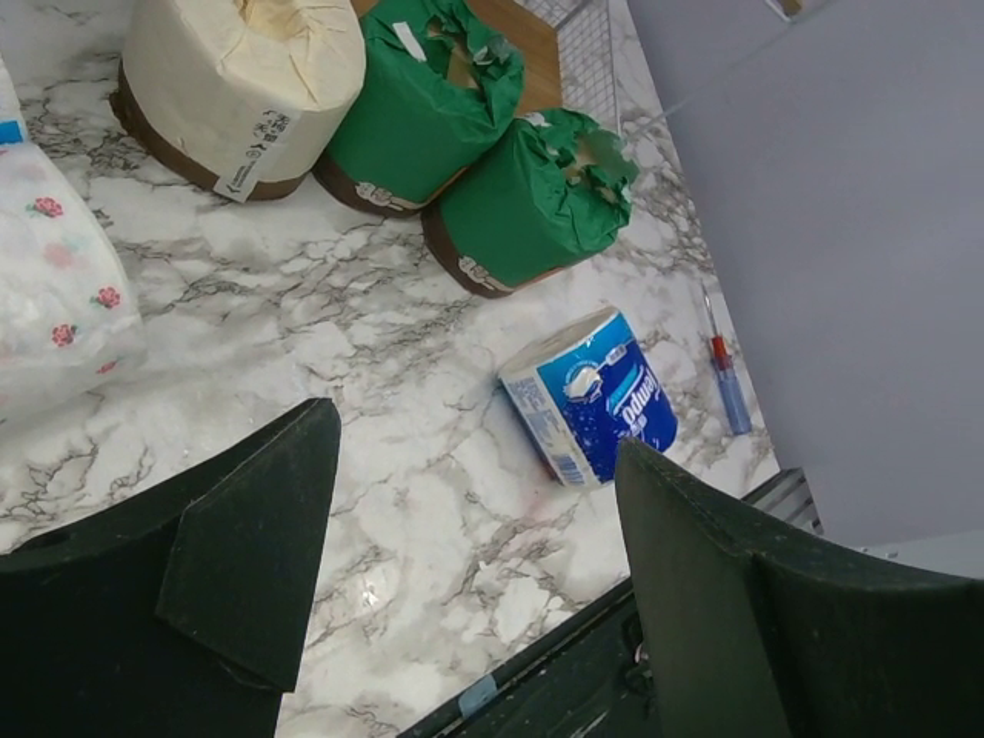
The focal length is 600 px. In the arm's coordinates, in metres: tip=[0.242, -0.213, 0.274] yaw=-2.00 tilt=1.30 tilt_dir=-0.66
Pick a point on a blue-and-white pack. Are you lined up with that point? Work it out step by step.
Blue-and-white pack: at (586, 391)
Spot straight below the gripper: (199, 530)
Offset right in the image ≈ 0.223 m
Offset up in the image ≈ 0.104 m
Image right, in the arm's axes = (cos(yaw), sin(yaw)) = (cos(-2.00), sin(-2.00)) = (-0.416, -0.909)
Image up, in the arm's axes = (-sin(yaw), cos(yaw)) = (0.909, -0.416)
Move = offset right × image right + offset up × image up = 0.223 × (-0.416, -0.909) + 0.104 × (0.909, -0.416) = (0.002, -0.246) m
Target = tip + move = (0.242, -0.213) + (0.002, -0.246) = (0.244, -0.459) m
Distance to move = √(0.002² + (-0.246)²) = 0.246 m
Lined up (within 0.02 m)? 0.246 ≥ 0.02, so no
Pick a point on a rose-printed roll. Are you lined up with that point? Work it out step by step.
Rose-printed roll: at (69, 319)
Spot straight below the gripper: (199, 530)
Offset right in the image ≈ -0.084 m
Offset up in the image ≈ 0.071 m
Image right, in the arm's axes = (cos(yaw), sin(yaw)) = (cos(-2.00), sin(-2.00)) = (-0.416, -0.909)
Image up, in the arm's axes = (-sin(yaw), cos(yaw)) = (0.909, -0.416)
Move = offset right × image right + offset up × image up = -0.084 × (-0.416, -0.909) + 0.071 × (0.909, -0.416) = (0.099, 0.047) m
Target = tip + move = (0.242, -0.213) + (0.099, 0.047) = (0.341, -0.166) m
Distance to move = √(0.099² + 0.047²) = 0.110 m
Lined up (within 0.02 m)? 0.110 ≥ 0.02, so no
